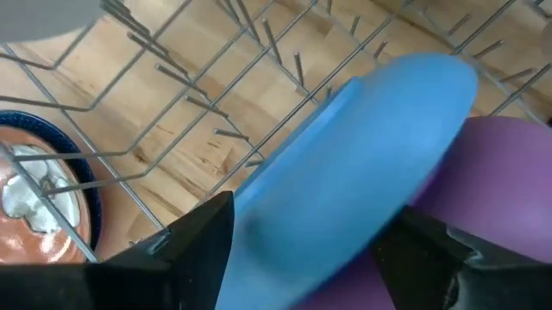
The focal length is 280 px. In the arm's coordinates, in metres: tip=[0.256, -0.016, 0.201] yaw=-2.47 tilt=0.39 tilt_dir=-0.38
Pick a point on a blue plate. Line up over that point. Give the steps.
Blue plate: pixel (20, 120)
Going straight down, the gripper lands at: (302, 201)
Offset right in the picture ≈ -0.342 m
Offset up in the picture ≈ 0.051 m
Picture right, in the arm's axes = (cos(yaw), sin(yaw)) = (cos(-2.47), sin(-2.47)) = (-0.783, -0.622)
Picture up, in the arm's axes = (-sin(yaw), cos(yaw)) = (0.622, -0.783)
Move = offset right · picture right + offset up · picture up = -0.342 · (-0.783, -0.622) + 0.051 · (0.622, -0.783) = (0.300, 0.173) m
New position = tip + move = (0.256, -0.016) + (0.300, 0.173) = (0.556, 0.157) m
Distance to move = √(0.300² + 0.173²) = 0.346 m
Lined up to begin with (within 0.02 m)? 0.346 ≥ 0.02, so no
